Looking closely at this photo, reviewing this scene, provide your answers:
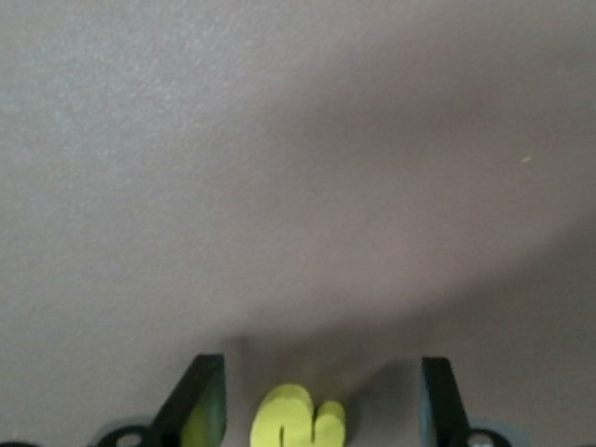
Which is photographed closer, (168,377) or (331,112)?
(331,112)

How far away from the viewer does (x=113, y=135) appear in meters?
0.17

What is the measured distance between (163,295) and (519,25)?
0.12 m

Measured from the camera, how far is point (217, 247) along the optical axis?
16.7cm

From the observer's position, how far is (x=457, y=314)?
0.534 ft

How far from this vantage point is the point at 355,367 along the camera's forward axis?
17.0cm

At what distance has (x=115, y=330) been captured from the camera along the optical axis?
17.6 cm

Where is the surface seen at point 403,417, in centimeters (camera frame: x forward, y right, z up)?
(17.1, 3.0, -5.4)

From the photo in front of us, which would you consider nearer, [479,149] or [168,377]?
[479,149]

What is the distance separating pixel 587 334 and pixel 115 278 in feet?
0.42

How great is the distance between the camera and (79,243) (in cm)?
17.2

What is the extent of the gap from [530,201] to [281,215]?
6.6 centimetres

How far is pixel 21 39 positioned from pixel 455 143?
0.382ft

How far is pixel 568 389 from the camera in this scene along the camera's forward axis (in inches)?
6.43

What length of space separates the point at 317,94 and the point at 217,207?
0.04 metres

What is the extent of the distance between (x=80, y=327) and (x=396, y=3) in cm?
12.2

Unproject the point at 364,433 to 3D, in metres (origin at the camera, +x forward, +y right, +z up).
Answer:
(0.173, 0.019, -0.058)

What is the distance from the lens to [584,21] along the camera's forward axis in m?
0.14

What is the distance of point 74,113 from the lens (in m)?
0.17

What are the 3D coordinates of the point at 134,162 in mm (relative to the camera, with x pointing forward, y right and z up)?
(165, -43, 17)
